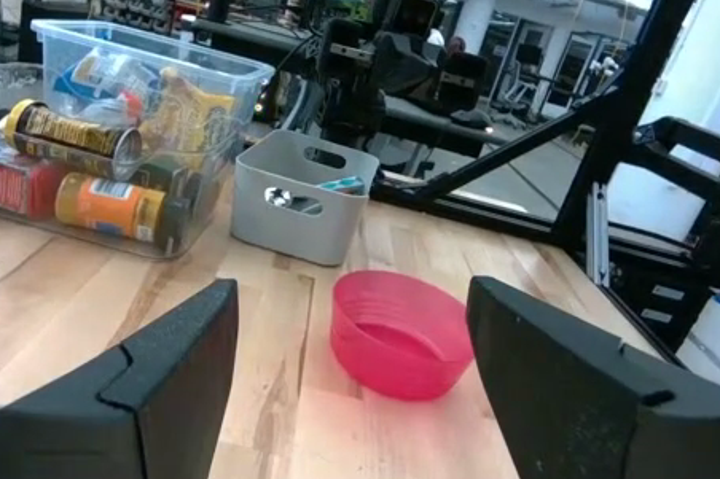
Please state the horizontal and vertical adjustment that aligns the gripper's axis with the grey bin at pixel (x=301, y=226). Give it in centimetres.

Left: 1.9 cm; down: 13.8 cm.

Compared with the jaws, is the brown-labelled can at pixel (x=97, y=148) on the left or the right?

Left.

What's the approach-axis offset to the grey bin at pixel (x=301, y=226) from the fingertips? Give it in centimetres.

Approximately 38.4 cm.

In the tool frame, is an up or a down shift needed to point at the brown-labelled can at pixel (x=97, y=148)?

Down.

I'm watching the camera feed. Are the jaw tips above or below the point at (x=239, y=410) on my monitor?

Above.

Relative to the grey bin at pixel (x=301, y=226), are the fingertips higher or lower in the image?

Lower.

